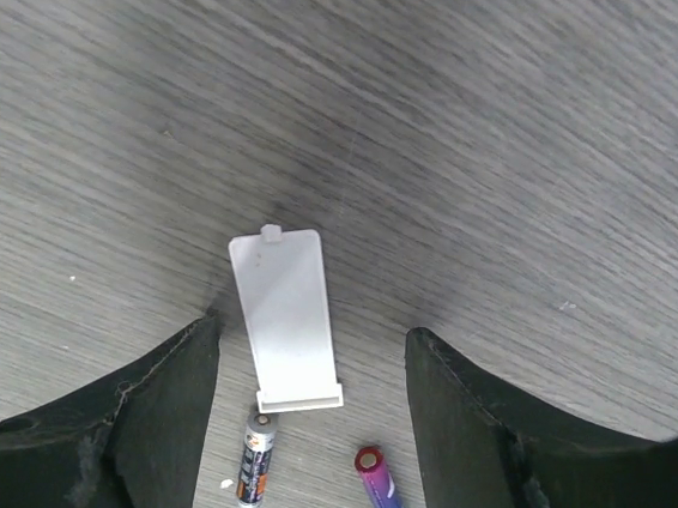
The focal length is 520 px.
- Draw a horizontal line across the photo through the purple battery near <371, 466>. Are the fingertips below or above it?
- above
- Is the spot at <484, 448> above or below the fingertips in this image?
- below
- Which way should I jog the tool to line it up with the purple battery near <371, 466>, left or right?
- right
